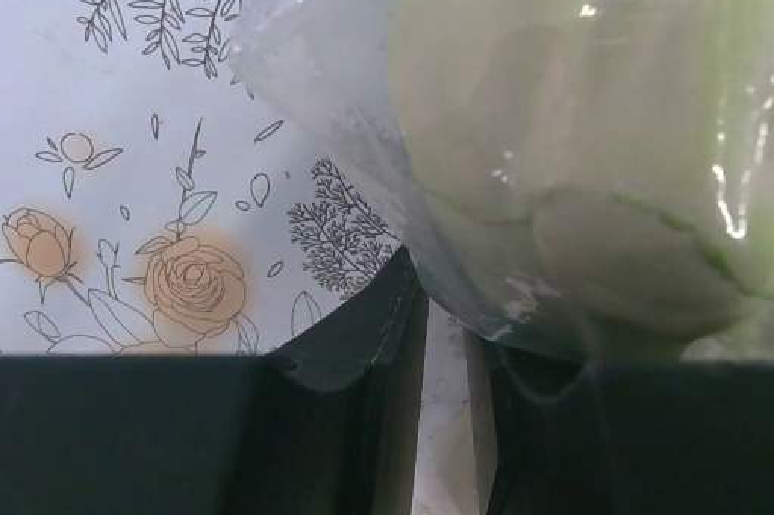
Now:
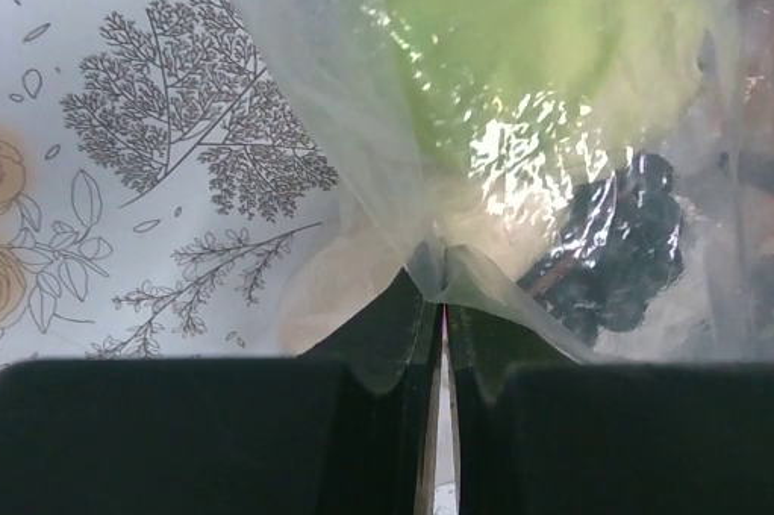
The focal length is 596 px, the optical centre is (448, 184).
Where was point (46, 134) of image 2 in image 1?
[270, 248]
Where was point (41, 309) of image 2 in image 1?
hidden
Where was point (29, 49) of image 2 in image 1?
[260, 149]
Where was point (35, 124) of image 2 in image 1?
[259, 237]
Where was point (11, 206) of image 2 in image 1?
[229, 326]
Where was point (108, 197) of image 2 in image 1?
hidden
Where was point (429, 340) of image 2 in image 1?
on the gripper
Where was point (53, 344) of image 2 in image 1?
hidden
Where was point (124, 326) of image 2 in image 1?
hidden
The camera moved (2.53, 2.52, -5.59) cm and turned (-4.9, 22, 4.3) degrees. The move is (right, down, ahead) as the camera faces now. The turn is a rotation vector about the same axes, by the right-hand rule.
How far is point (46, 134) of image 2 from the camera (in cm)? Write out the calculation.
Match in image 1: (270, 248)
Lens distortion: small
Corrected for the turn = (270, 248) rotated by (4.9, -22, -4.3) degrees = (-20, 231)
Shift in y = 231 - 134 = 97 px
Pixels from centre = 231 - 184 = 47 px
Depth = (focal length * move down - pixels from centre * move ahead) / shift = (596 * 2.52 - 47 * (-5.59)) / 97 = (1501.92 - (-262.73)) / 97 = 1764.65 / 97 = 18.2 cm
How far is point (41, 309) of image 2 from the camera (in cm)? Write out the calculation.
Match in image 1: hidden, so can't triangulate
Depth by eye ~ 20.2 cm
